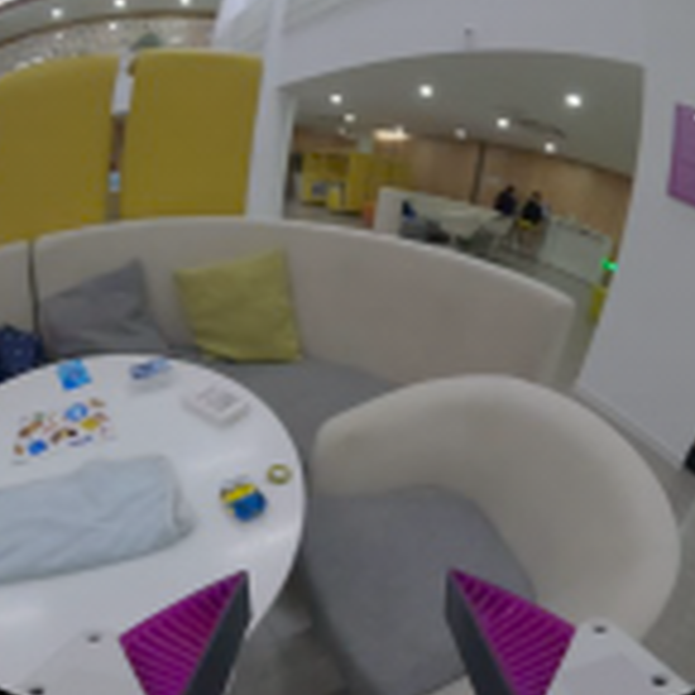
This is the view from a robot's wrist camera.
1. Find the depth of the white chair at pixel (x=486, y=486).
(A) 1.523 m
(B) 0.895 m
B
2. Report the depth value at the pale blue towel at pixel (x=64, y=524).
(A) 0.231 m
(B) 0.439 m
B
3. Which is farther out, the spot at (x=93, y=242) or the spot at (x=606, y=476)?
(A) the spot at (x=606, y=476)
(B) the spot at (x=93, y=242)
B
